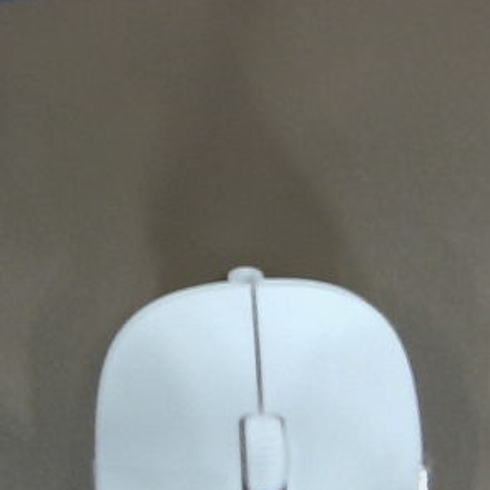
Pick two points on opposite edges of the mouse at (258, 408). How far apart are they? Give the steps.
True size: about 5.3 cm
Edge pixels: (97, 408), (417, 408)
Size in the image = 417 - 97 = 320 px
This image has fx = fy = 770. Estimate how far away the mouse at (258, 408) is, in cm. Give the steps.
Depth = focal length * true size / size in the image = 770 * 5.3 / 320 = 12.8 cm
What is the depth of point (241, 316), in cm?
12.5
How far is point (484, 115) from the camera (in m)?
0.136
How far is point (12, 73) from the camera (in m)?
0.126
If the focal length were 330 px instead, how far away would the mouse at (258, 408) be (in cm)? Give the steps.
Depth = focal length * true size / size in the image = 330 * 5.3 / 320 = 5.5 cm
